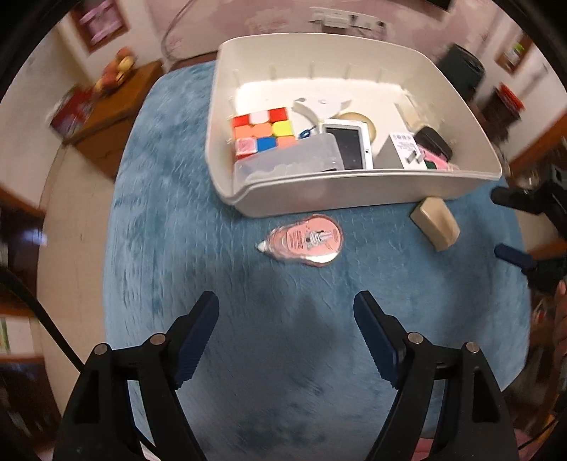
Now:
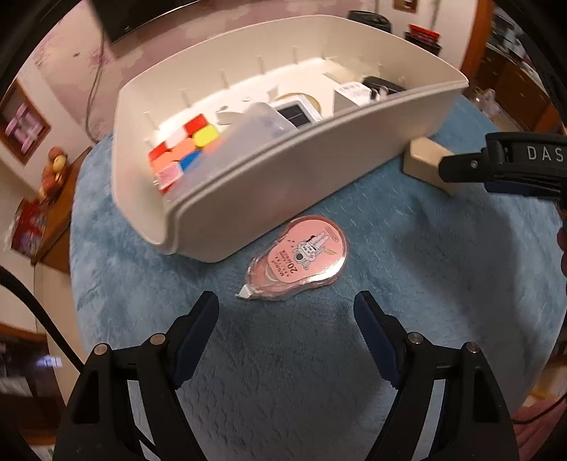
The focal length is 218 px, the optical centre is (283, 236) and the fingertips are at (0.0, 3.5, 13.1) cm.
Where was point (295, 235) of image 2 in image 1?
[311, 224]
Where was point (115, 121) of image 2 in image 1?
[215, 75]
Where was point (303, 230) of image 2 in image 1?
[318, 224]
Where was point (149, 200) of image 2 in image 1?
[223, 156]
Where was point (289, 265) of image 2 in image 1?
[299, 242]
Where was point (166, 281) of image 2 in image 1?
[206, 214]
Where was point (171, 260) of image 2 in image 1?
[216, 201]
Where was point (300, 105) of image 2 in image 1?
[359, 132]
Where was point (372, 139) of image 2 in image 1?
[395, 188]
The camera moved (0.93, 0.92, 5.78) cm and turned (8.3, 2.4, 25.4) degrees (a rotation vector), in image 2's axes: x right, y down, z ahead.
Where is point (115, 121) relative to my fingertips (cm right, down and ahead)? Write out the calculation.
Match in image 1: (215, 75)
Lens distortion: too large to triangulate
Estimated depth: about 12.1 cm
Right of the camera: about -13.9 cm
Down from the camera: about -9.6 cm
From the fingertips = (right, down, depth) - fingertips = (-13.9, -9.6, 12.1) - (0.0, 3.5, 13.1) = (-13.9, -13.1, -1.0) cm
Between the fingers? no
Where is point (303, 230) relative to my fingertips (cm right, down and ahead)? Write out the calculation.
Match in image 1: (318, 224)
Lens distortion: too large to triangulate
Estimated depth: about 14.1 cm
Right of the camera = (x - centre x) * depth / focal length = (303 - 283) * 14.1 / 218 = 1.3 cm
Down from the camera = (y - centre y) * depth / focal length = (230 - 236) * 14.1 / 218 = -0.4 cm
From the fingertips = (right, down, depth) - fingertips = (1.3, -0.4, 14.1) - (0.0, 3.5, 13.1) = (1.3, -3.9, 1.0) cm
Between the fingers? no
